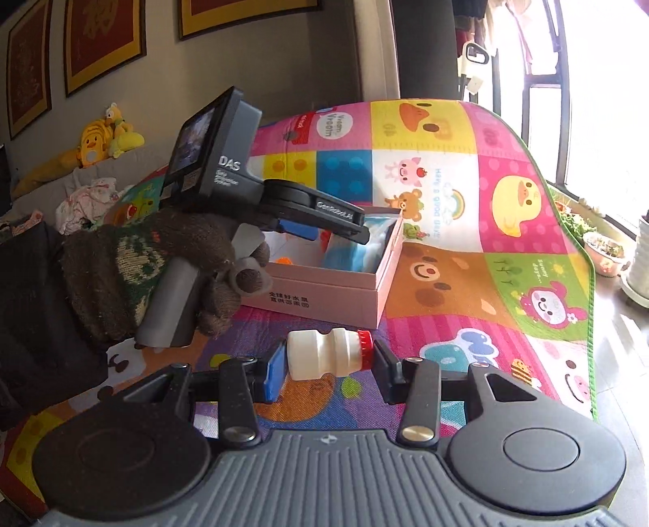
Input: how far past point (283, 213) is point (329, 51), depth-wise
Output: 86.0 centimetres
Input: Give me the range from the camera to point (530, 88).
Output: 203.4 centimetres
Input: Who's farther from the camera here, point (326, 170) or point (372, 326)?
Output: Point (326, 170)
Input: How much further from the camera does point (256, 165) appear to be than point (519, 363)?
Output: 26.6 centimetres
